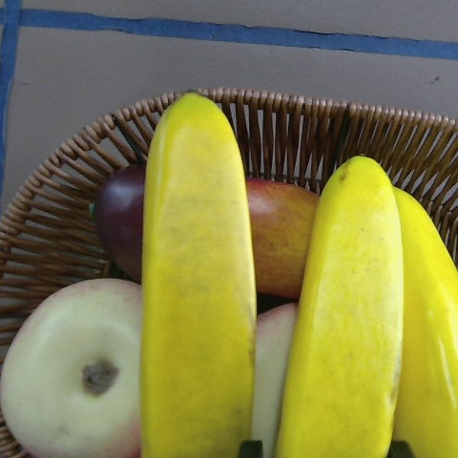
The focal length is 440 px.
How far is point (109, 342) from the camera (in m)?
0.171
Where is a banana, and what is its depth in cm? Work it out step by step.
Position in the image: (198, 276)
Edge pixels: (143, 275), (254, 277)
Size in pixels = sqrt((254 - 143)^2 + (277 - 275)^2) = 111 px
True size ≈ 3.7 cm
Depth = focal length * true size / size in pixels = 440 * 3.7 / 111 = 14.7 cm
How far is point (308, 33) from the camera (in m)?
0.250
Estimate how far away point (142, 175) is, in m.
0.194
